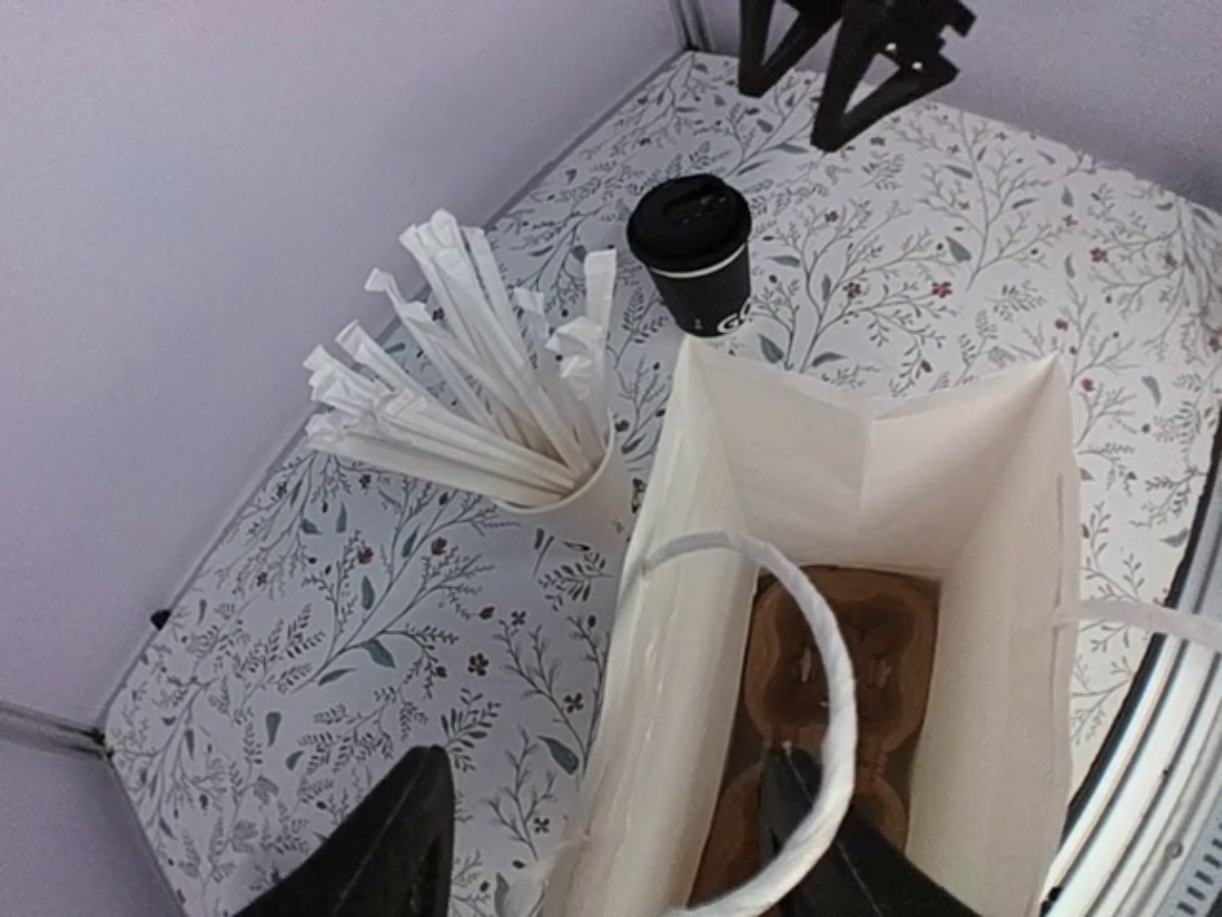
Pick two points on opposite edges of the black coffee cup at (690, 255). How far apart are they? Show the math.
Real size ≈ 7.8 cm
Edges: (634, 255), (747, 255)
Size in the image = 747 - 634 = 113 px
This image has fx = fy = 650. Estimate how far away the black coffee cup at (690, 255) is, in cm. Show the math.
Distance = focal length · real size / size in the image = 650 · 7.8 / 113 = 44.9 cm
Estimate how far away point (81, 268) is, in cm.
39.8
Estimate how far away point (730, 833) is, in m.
0.314
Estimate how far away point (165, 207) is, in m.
0.433
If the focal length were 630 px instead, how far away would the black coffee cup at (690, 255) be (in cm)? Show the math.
Distance = focal length · real size / size in the image = 630 · 7.8 / 113 = 43.5 cm
